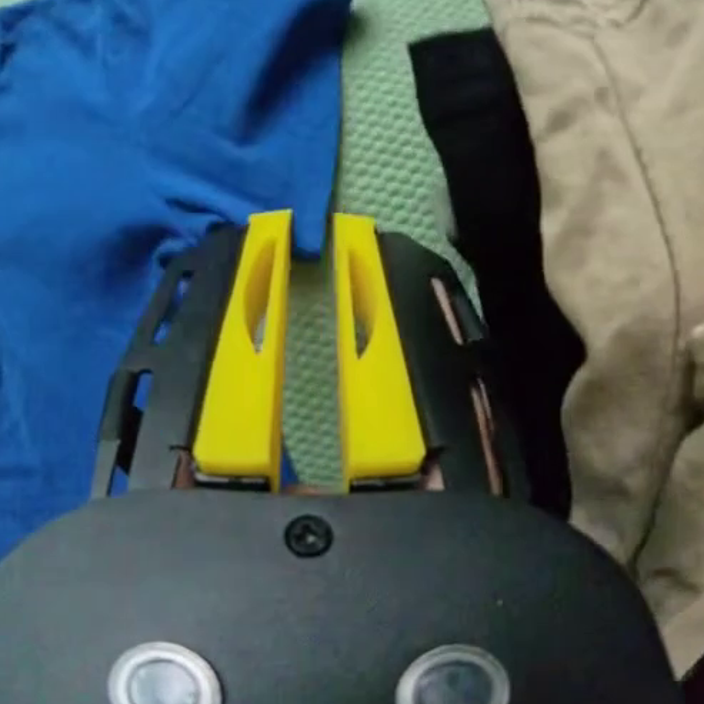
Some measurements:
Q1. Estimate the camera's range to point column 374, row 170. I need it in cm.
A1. 19.8 cm

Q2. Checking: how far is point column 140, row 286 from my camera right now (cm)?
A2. 20.9 cm

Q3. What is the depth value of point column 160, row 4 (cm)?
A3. 17.1 cm

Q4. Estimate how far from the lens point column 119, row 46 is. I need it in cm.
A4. 17.4 cm

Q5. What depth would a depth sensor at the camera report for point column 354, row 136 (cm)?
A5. 19.4 cm

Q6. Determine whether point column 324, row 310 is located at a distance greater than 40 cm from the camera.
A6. No

